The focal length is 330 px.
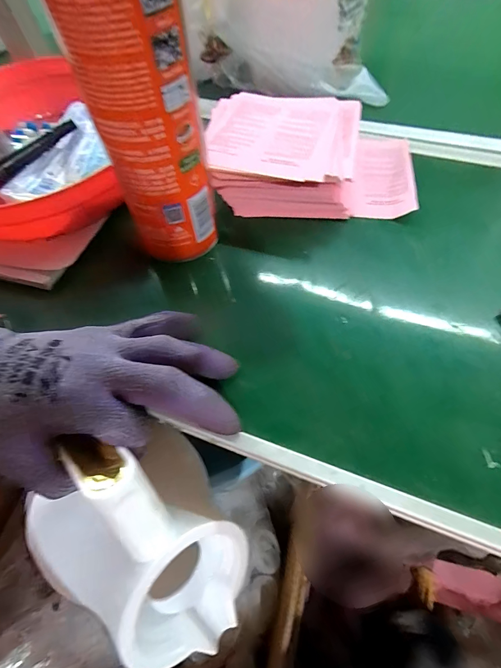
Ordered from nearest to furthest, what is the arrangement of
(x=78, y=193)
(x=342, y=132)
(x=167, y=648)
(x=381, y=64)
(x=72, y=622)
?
1. (x=167, y=648)
2. (x=78, y=193)
3. (x=342, y=132)
4. (x=72, y=622)
5. (x=381, y=64)

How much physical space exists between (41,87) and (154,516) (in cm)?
52.2

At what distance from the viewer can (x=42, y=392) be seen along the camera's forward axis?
0.17 metres

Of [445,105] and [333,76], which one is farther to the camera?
[445,105]

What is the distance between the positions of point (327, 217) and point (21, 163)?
295mm

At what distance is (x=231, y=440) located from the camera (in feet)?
0.64

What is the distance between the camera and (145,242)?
253 millimetres

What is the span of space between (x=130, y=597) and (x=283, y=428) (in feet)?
0.41

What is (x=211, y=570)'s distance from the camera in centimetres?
23.4

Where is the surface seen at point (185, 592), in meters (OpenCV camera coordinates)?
(-0.046, 0.183, 0.230)

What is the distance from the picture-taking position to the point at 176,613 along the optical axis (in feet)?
0.74

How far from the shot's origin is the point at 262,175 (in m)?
0.26

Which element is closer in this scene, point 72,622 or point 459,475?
point 459,475

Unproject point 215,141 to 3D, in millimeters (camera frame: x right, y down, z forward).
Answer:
(-30, -165, 280)

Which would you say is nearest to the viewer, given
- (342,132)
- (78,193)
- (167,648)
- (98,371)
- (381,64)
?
(98,371)

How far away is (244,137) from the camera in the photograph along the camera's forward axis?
285mm

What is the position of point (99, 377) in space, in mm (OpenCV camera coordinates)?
(-84, 24, 180)

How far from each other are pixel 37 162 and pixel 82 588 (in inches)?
14.16

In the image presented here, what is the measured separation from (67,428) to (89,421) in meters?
0.01

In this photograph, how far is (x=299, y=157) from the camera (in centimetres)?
26.6

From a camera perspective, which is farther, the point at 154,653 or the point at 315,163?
the point at 315,163

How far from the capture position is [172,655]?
0.20 metres

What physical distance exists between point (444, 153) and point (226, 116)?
0.22m
